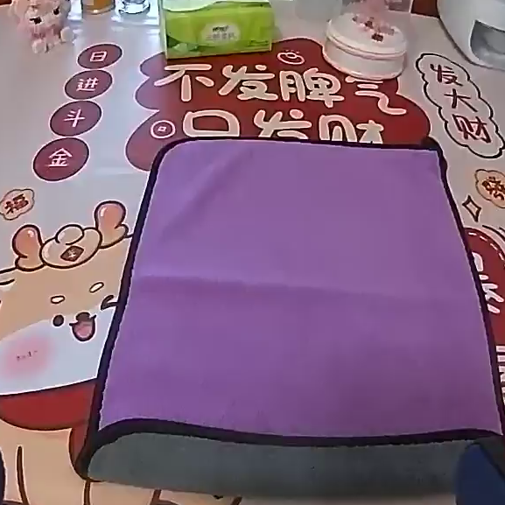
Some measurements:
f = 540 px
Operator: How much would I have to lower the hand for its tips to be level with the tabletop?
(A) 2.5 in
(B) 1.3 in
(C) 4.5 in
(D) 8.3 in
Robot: (D) 8.3 in
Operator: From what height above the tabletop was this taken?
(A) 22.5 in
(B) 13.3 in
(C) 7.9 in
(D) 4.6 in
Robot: (B) 13.3 in
